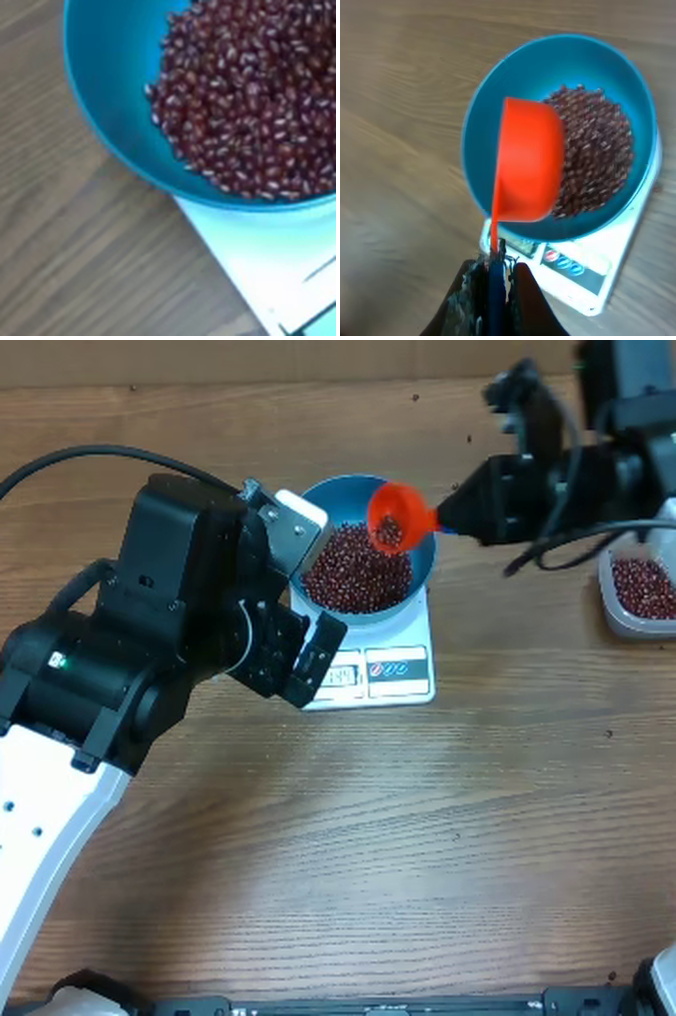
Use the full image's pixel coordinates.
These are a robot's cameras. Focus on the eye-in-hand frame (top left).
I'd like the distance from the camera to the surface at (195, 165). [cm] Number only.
34.8
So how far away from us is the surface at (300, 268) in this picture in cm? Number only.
35.2
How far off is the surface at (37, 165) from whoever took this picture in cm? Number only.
42.3
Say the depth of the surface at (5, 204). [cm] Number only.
42.0
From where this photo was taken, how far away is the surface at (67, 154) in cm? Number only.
42.1
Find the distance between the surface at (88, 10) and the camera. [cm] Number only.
33.5
